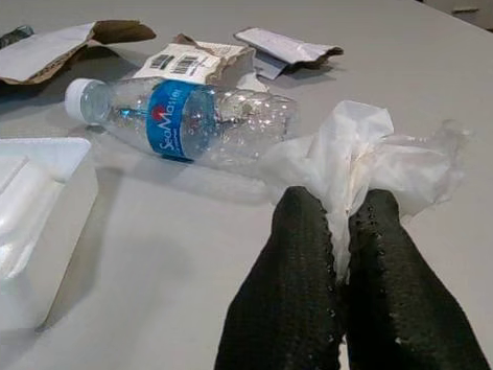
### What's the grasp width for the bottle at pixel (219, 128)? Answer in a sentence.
That'd be about 49 millimeters.

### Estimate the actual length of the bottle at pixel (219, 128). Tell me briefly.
Around 154 millimeters, longest side.

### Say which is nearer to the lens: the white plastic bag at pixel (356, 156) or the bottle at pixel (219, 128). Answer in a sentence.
The white plastic bag is in front.

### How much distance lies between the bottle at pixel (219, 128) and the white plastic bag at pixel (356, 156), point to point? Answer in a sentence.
I get 185 millimeters.

